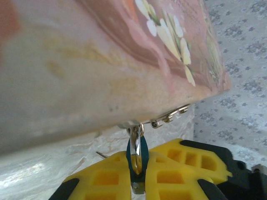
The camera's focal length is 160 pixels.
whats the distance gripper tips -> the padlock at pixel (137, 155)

0.8 in

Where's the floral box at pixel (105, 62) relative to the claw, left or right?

left

